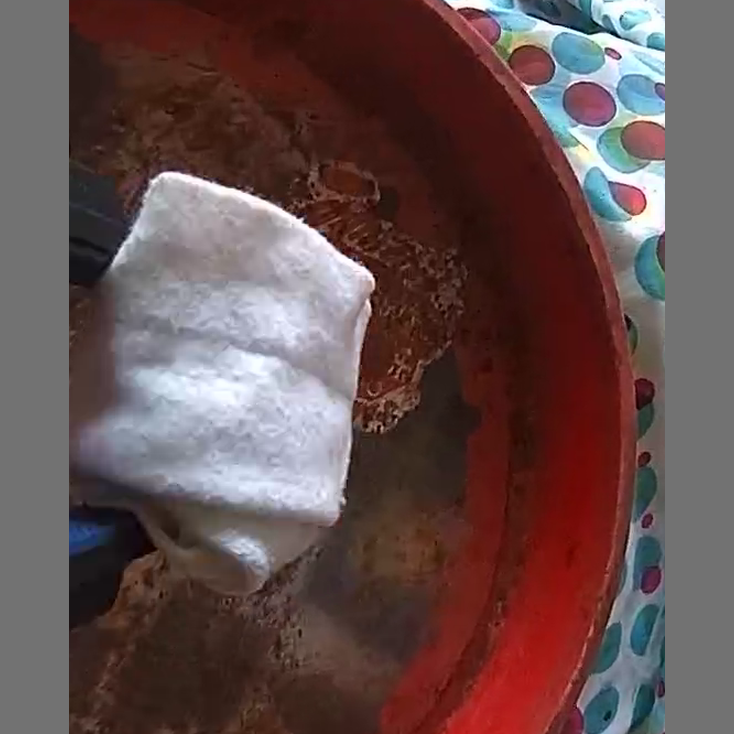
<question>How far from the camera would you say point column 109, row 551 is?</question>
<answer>8.8 centimetres.</answer>
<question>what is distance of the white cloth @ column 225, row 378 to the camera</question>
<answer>9.8 centimetres.</answer>
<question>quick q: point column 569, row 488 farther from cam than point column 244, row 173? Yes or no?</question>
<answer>Yes.</answer>
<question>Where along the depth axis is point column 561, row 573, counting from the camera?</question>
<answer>21.7 centimetres.</answer>
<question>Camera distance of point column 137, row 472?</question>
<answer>9.2 centimetres.</answer>
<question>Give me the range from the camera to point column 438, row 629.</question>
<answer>21.8 centimetres.</answer>
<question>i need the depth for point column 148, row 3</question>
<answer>17.3 centimetres.</answer>
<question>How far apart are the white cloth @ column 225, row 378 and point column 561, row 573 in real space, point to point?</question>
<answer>16.3 centimetres.</answer>
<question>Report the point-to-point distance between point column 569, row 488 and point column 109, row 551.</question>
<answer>17.1 centimetres.</answer>
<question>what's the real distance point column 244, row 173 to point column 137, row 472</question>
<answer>12.0 centimetres.</answer>
